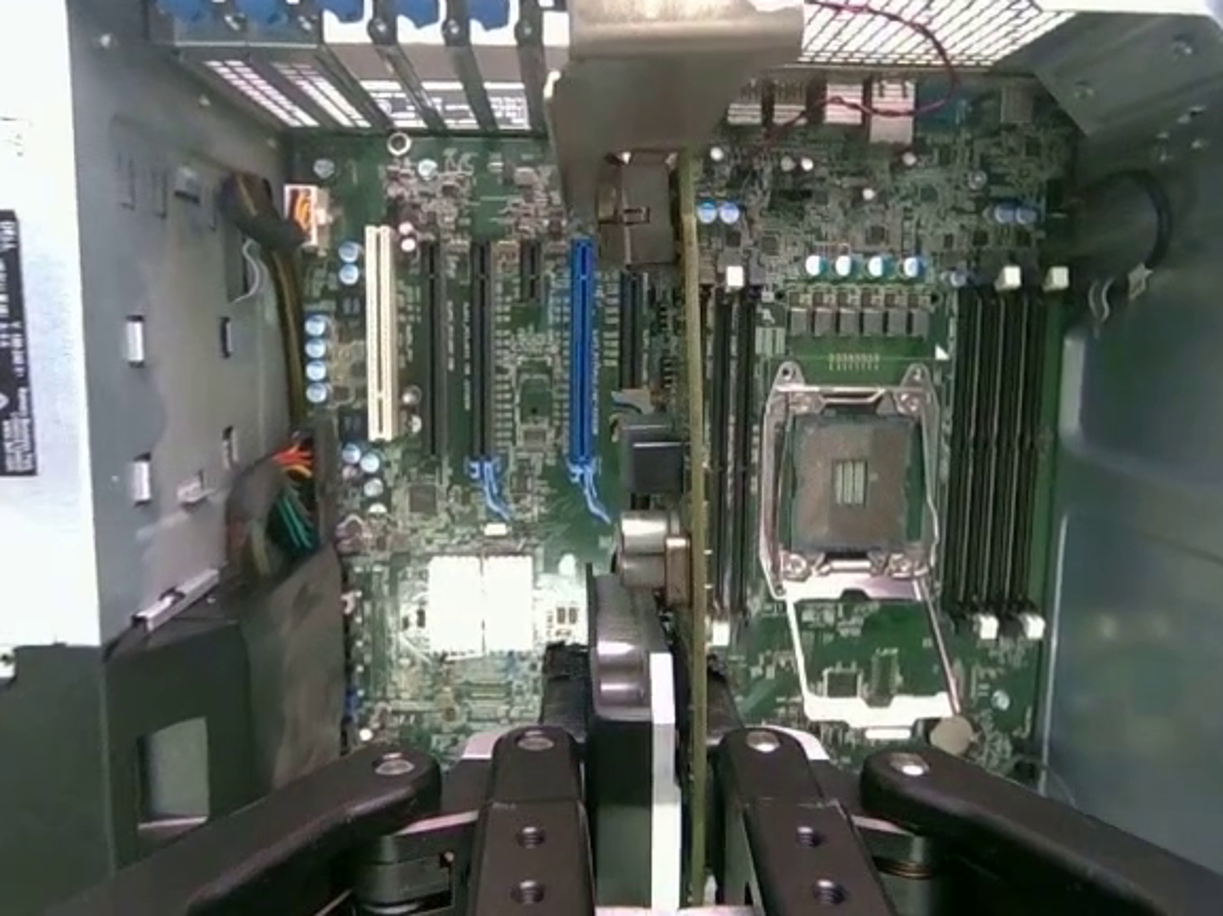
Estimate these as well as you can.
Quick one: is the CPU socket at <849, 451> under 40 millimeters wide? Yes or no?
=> No
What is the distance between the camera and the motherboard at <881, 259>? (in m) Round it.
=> Around 0.34 meters
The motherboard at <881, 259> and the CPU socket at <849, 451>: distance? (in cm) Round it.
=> Around 8 centimeters
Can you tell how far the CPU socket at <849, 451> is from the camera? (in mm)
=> Around 358 millimeters
